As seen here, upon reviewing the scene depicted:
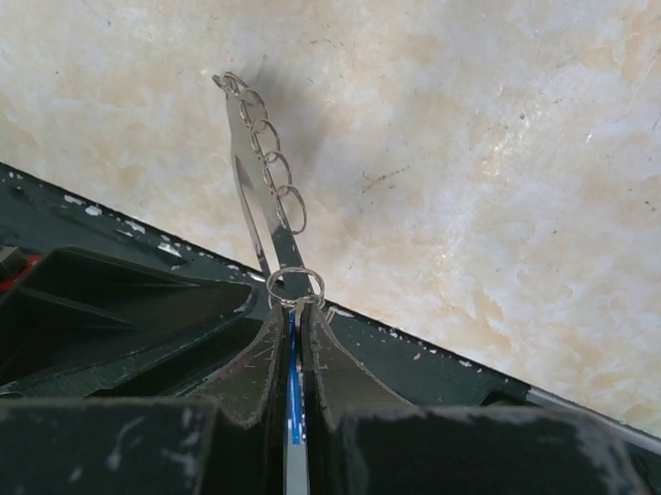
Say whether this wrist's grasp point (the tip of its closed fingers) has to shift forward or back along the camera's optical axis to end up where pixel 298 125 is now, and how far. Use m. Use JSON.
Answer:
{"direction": "forward", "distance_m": 0.113}

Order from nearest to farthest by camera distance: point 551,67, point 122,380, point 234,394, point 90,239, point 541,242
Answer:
1. point 234,394
2. point 122,380
3. point 551,67
4. point 541,242
5. point 90,239

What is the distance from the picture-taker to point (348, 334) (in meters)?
0.321

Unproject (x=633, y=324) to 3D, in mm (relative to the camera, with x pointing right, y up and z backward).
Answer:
(191, -49, -287)

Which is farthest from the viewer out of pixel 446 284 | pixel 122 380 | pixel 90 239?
pixel 90 239

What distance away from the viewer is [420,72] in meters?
0.240

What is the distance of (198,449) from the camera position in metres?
0.031

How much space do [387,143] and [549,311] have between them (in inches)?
5.98

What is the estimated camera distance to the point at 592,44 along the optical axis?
0.223 meters

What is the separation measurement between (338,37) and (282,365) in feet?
0.651

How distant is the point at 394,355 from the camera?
323 mm

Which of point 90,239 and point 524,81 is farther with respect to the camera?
point 90,239

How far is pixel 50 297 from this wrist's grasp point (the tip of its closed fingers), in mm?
89

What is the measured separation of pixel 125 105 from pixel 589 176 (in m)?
0.275

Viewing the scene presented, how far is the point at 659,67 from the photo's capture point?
22.3cm

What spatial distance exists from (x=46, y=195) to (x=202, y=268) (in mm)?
123

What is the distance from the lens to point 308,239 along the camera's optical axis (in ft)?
0.966

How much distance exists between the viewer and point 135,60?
25.8 centimetres

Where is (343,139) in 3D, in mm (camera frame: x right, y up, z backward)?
(7, 63, -261)

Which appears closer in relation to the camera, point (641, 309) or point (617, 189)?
point (617, 189)

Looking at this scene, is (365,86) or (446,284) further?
(446,284)

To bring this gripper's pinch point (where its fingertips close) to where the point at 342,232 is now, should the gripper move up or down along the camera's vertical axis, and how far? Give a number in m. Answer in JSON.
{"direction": "up", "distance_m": 0.031}

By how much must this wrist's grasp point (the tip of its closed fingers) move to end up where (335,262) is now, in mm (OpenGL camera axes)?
(13, 12, -150)

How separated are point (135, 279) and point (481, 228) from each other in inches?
7.80

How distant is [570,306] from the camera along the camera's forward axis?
28.8 cm

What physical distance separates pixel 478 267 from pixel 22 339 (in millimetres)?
243

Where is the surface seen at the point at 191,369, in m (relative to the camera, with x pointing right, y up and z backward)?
(-0.050, -0.044, -0.159)
